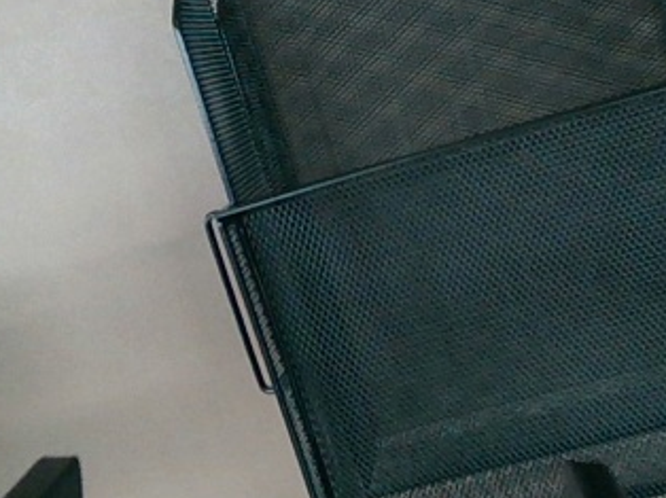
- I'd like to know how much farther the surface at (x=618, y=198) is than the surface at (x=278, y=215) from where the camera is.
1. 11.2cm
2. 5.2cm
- 1
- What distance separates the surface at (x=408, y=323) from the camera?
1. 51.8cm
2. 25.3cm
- 1
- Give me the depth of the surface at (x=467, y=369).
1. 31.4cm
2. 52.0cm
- 2
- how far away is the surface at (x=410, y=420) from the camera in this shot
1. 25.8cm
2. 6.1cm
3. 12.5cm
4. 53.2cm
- 4
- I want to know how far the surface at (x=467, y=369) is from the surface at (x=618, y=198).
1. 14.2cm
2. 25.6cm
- 1
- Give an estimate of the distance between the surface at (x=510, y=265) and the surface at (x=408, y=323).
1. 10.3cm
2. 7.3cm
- 2
